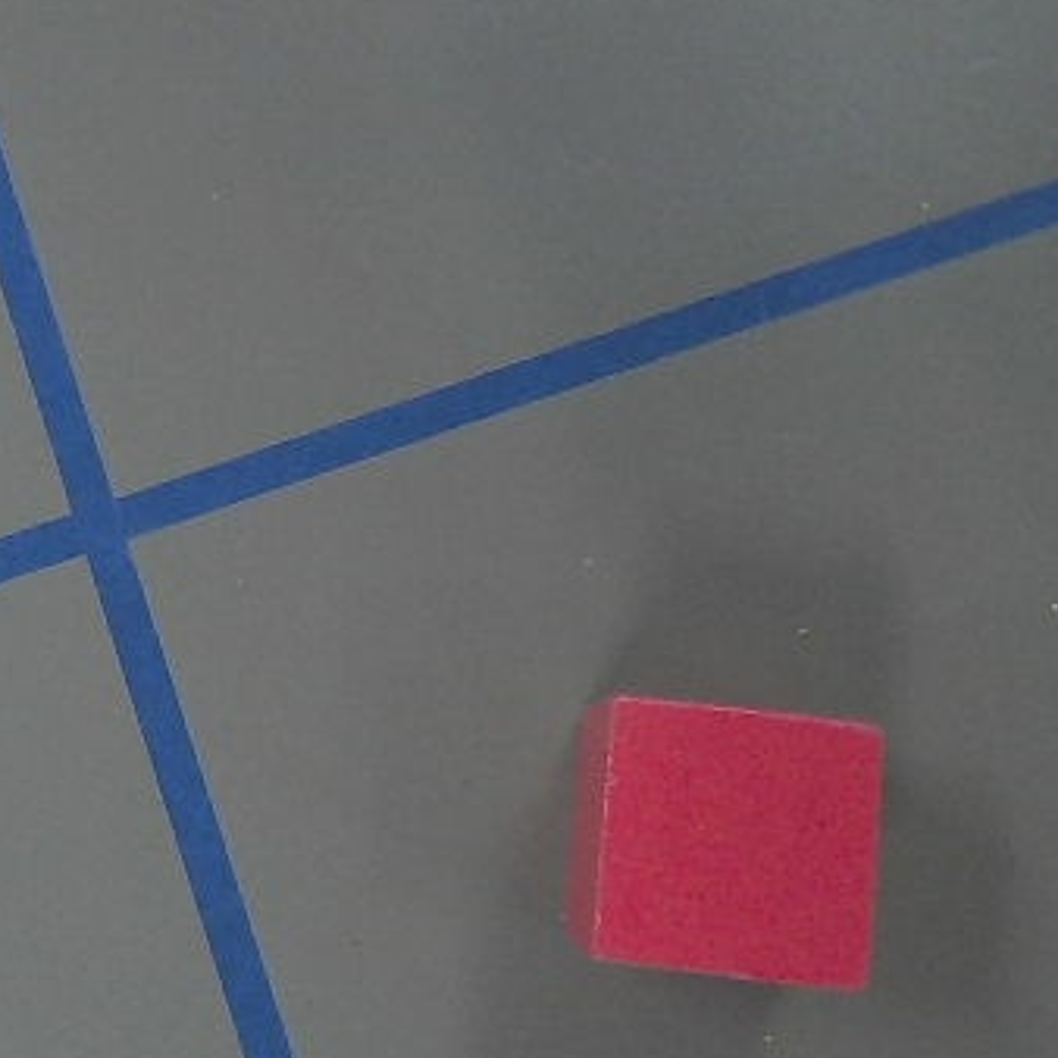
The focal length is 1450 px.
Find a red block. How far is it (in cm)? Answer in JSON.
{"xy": [724, 821], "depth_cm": 27.5}
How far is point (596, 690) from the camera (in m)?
0.33
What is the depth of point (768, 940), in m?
0.27
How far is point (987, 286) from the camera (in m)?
0.34
